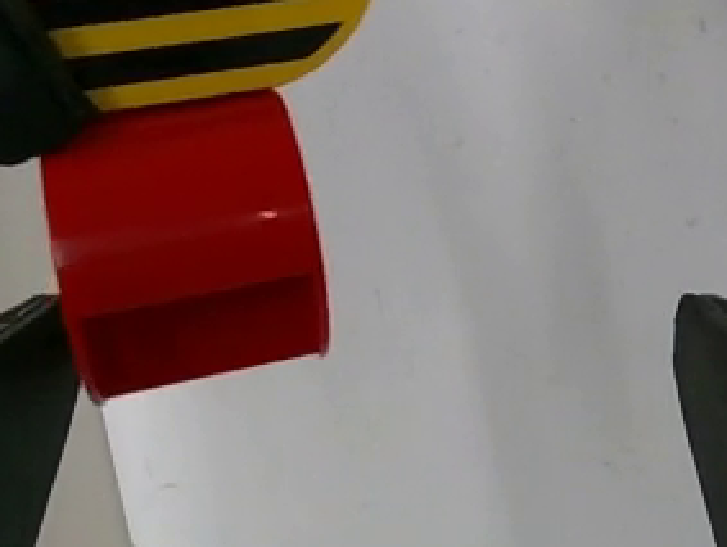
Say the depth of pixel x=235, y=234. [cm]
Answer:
12.1 centimetres
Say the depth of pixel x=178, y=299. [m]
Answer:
0.123 metres
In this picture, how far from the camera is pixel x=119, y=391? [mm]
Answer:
131 millimetres
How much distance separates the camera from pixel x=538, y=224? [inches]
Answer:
13.2 inches
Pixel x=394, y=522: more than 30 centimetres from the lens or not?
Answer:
yes
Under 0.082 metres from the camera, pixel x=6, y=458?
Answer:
no
